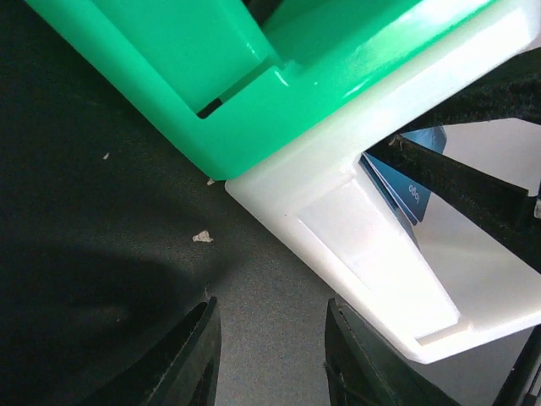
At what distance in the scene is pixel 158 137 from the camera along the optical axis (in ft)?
0.313

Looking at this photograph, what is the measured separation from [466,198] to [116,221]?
10.5 cm

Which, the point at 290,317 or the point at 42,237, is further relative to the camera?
the point at 290,317

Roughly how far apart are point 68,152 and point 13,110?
1.4cm

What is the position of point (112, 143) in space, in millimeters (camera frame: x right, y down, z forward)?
(-42, -16, 87)

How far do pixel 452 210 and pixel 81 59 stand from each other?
164mm

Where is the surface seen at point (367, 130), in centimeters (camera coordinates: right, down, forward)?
(1.9, -1.5, 6.7)

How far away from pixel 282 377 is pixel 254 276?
0.044 metres

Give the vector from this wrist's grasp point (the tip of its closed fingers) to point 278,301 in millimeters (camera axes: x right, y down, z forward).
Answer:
(2, 3, 30)

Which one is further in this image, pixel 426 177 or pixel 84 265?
pixel 426 177

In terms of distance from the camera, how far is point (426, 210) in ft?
0.560

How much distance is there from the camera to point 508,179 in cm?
16.0

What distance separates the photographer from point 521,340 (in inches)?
13.81

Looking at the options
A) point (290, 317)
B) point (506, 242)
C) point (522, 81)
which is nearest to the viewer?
point (522, 81)

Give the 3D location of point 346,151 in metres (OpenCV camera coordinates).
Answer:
(0.016, -0.011, 0.070)

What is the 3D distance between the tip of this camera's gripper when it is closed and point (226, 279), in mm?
23

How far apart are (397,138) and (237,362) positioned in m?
0.097

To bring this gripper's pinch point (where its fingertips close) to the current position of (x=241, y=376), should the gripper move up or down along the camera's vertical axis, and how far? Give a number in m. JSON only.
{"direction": "down", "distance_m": 0.026}

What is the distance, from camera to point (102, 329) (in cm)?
8.6

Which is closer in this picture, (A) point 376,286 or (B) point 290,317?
(A) point 376,286

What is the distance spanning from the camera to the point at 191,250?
10.2cm

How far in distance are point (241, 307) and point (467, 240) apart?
0.107m

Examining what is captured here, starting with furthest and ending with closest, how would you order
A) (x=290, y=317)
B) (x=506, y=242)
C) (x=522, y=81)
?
(x=290, y=317) → (x=506, y=242) → (x=522, y=81)

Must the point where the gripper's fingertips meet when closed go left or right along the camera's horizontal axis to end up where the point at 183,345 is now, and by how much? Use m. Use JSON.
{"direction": "left", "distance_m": 0.018}

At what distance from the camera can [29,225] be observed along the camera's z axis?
7.6 centimetres

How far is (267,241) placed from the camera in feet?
0.400

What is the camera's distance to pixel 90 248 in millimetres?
84
